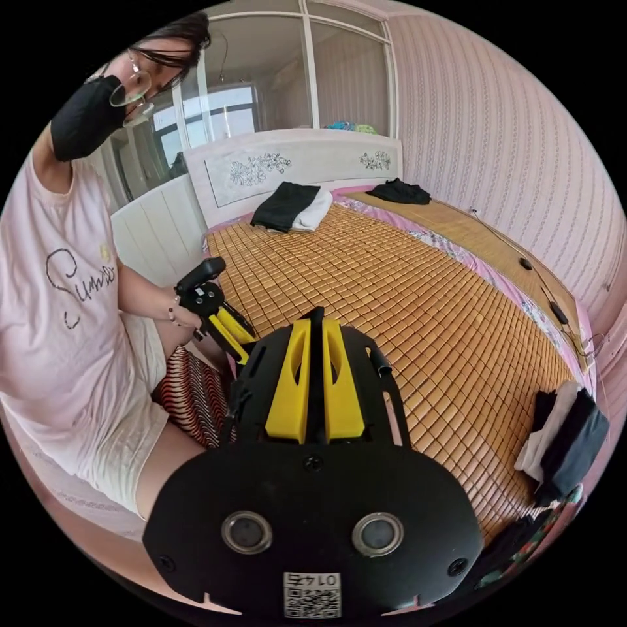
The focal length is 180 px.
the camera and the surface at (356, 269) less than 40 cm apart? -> no
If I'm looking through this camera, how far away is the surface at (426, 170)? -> 125.1 cm
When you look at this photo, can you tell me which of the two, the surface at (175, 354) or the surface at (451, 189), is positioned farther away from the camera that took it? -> the surface at (451, 189)
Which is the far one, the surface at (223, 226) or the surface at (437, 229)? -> the surface at (223, 226)
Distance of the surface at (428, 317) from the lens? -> 45.5 cm
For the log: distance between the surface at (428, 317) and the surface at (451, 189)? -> 171.2 cm
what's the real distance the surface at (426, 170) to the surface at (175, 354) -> 233.3 cm
